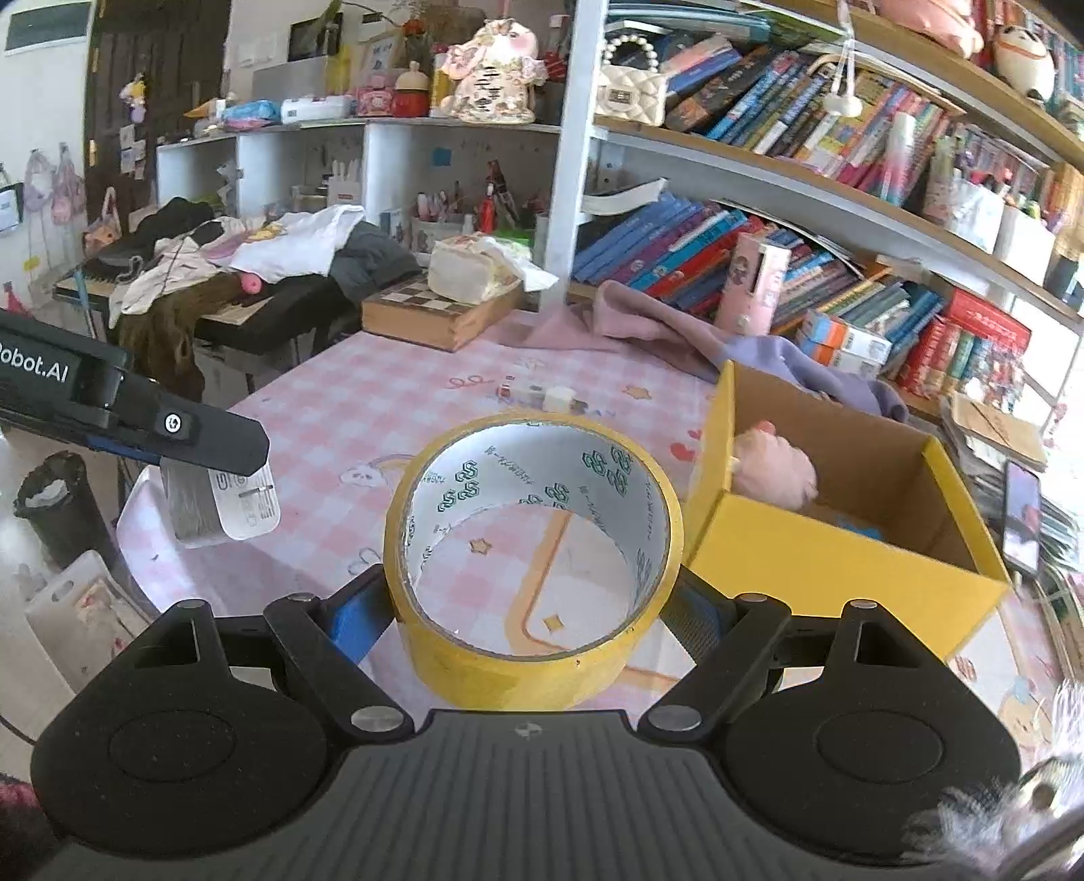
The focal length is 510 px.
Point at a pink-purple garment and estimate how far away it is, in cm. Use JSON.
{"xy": [622, 316], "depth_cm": 66.4}
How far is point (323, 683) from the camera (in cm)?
6.1
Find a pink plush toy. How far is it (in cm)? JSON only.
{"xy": [773, 472], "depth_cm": 38.8}
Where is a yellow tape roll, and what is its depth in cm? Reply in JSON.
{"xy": [570, 463], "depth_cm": 15.5}
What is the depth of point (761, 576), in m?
0.273
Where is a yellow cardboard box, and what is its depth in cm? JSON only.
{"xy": [939, 573], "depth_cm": 22.7}
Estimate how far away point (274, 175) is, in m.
1.011
